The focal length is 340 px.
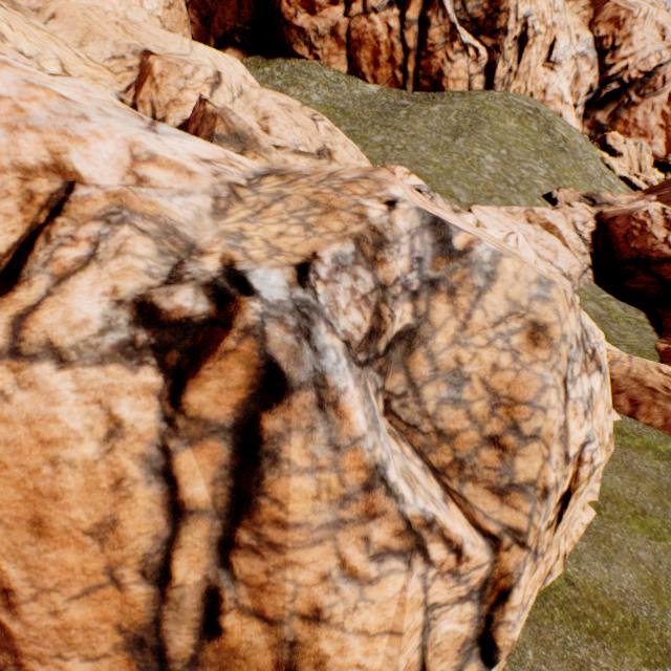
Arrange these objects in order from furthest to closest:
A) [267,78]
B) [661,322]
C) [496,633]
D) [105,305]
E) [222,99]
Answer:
[267,78] > [661,322] > [222,99] > [496,633] > [105,305]

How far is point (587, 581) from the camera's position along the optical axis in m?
7.71

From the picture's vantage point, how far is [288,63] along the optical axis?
113ft

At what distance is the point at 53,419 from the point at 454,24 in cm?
4544

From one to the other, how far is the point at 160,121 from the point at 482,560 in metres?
18.9

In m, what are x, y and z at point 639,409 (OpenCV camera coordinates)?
(10.62, 2.59, 11.74)

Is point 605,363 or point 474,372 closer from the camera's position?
point 474,372

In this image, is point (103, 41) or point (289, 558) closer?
point (289, 558)

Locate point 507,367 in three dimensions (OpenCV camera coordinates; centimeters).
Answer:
(260, 48, 505)

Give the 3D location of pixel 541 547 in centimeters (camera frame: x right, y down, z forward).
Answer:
(315, 325, 514)

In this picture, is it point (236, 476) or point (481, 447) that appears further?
point (481, 447)

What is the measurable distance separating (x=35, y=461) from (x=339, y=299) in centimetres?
378

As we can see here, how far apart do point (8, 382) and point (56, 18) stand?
28289 millimetres

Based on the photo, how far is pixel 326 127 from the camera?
770 inches

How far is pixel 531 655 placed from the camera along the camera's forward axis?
666 centimetres

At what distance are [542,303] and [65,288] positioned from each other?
255 inches

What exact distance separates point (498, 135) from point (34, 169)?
113 feet

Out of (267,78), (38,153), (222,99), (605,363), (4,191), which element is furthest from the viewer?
(267,78)

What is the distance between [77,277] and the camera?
386 centimetres

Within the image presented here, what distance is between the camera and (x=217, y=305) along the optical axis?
3742 millimetres

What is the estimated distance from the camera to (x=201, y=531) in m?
3.78

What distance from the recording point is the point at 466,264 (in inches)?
204

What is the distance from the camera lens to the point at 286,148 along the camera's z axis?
49.8 feet
